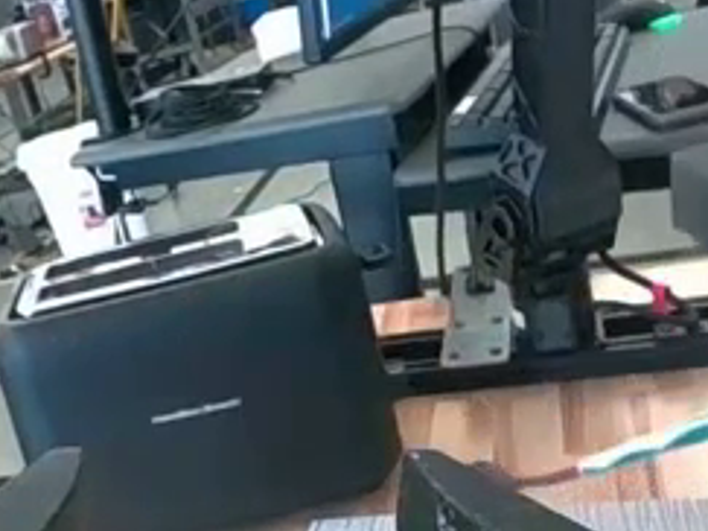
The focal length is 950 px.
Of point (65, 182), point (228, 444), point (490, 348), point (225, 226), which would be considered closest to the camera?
point (228, 444)

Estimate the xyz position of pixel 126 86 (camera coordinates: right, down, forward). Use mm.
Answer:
(-309, -243, 1259)

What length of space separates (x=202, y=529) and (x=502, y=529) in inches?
21.51

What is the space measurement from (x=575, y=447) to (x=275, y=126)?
0.579 metres

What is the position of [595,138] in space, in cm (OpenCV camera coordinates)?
(15.0, -8.1, 65.7)

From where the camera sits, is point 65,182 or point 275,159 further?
point 65,182

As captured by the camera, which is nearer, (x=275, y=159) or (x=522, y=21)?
(x=522, y=21)

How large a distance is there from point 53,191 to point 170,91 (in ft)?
7.314

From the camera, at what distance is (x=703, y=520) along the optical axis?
557 mm

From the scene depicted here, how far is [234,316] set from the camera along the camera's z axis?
56.2 centimetres

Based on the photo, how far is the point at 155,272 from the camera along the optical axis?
579mm

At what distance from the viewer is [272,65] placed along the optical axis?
137.5cm

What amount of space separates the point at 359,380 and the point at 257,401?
6.5 centimetres

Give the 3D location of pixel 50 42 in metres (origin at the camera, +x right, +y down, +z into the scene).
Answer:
(-1.525, -1.130, 4.625)

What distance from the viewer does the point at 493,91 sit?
1.153 meters

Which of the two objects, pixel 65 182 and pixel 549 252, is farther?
pixel 65 182

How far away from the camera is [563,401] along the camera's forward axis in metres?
0.699

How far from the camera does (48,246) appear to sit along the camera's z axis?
4.008 m

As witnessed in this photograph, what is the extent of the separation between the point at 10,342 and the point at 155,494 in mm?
135

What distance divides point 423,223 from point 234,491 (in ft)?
2.024

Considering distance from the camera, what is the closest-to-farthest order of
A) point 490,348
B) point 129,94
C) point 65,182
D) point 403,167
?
point 490,348, point 403,167, point 129,94, point 65,182

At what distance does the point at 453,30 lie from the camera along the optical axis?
1350 millimetres

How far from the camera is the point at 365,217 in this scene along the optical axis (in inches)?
44.10
